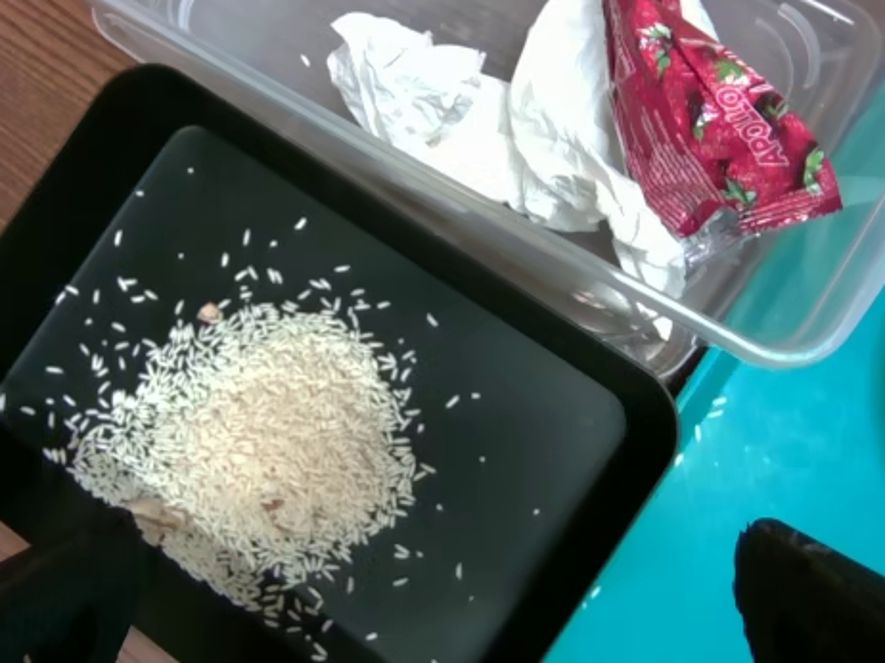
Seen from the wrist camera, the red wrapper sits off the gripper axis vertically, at 0.03 metres up.
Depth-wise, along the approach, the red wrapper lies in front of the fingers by 0.14 metres.
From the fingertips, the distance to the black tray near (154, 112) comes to 0.26 metres.
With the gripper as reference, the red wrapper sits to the right.
